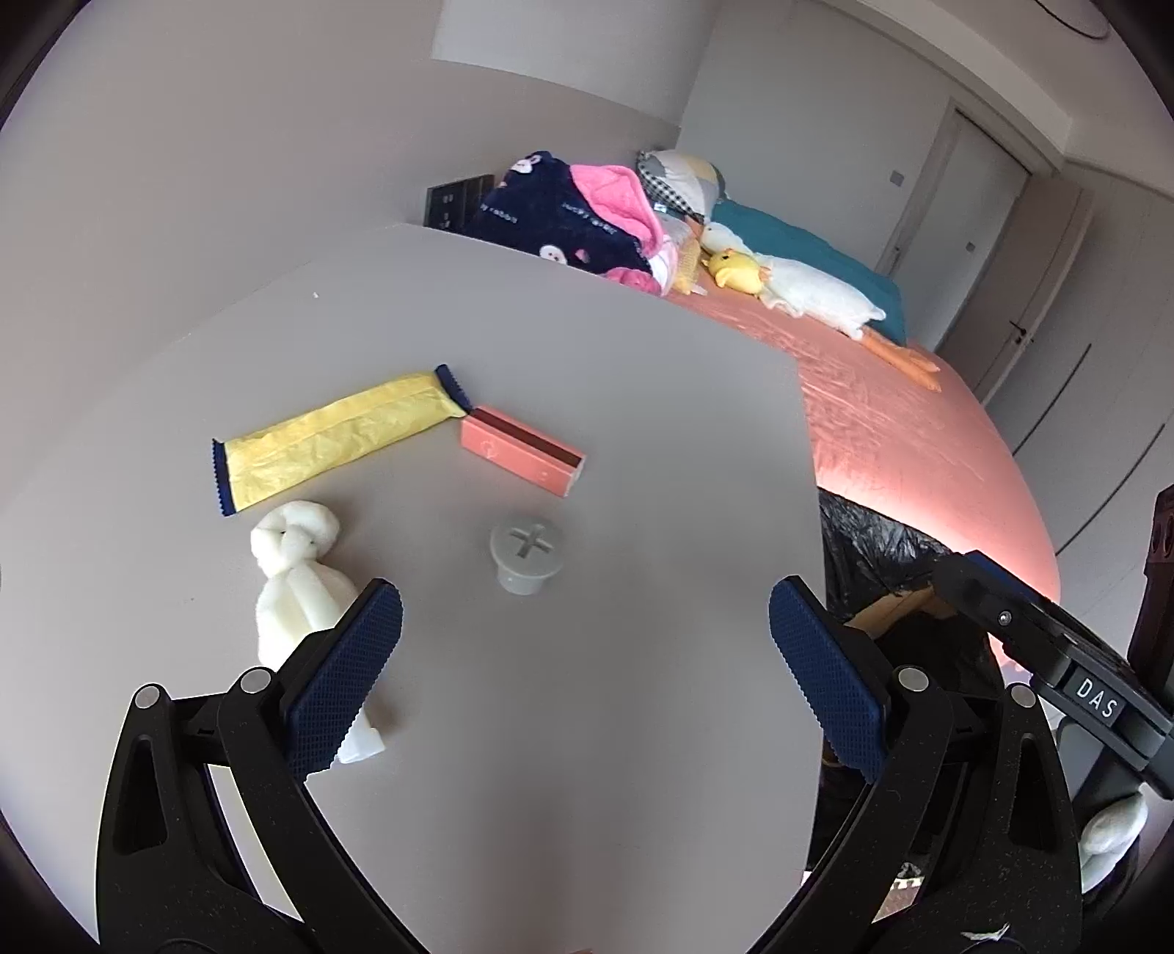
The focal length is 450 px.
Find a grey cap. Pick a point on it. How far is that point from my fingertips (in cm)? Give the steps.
Where the fingertips would meet: at (588, 586), depth ≈ 13.1 cm
Grey cap: at (525, 556), depth ≈ 17.6 cm
Ahead = object depth − fingertip depth = 17.6 − 13.1 = 4.5 cm
Right of the fingertips ≈ -2.5 cm
Down from the fingertips ≈ 0.0 cm
Total distance = √(ahead² + right² + down²) = √(4.5² + (-2.5)² + 0.0²) = 5.1 cm
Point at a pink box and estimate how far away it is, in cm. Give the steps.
Position in the image: (523, 451)
Edges: (462, 420), (576, 477)
Size in pixels = √((576 − 462)² + (477 − 420)²) = 127 px
True size ≈ 6.7 cm
Depth = focal length × true size ÷ size in pixels = 450 × 6.7 ÷ 127 = 23.7 cm
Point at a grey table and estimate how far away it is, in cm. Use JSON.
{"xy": [588, 734], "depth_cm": 15.6}
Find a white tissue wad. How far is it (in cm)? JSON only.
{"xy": [297, 580], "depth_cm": 13.8}
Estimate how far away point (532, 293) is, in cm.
39.0
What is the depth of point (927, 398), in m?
1.311
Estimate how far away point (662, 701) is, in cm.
17.2
